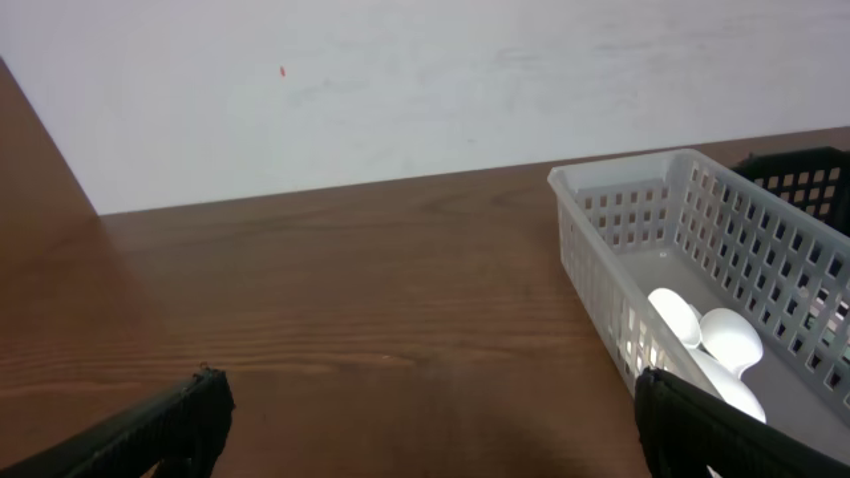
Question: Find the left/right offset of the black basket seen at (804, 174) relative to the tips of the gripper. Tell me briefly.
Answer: Roughly 30.7 centimeters to the right.

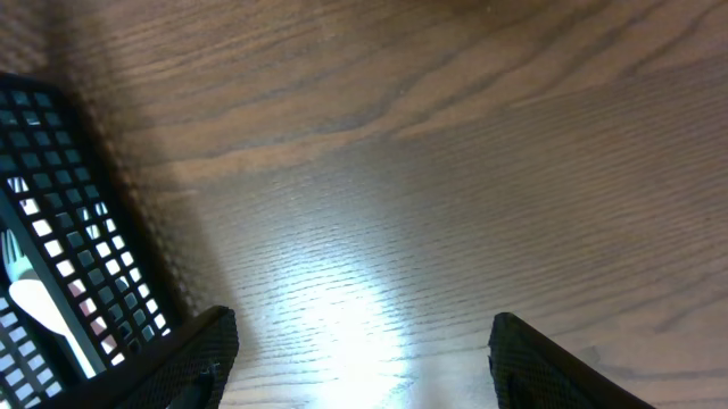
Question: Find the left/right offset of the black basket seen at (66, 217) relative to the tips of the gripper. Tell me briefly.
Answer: Roughly 17.1 centimeters to the left.

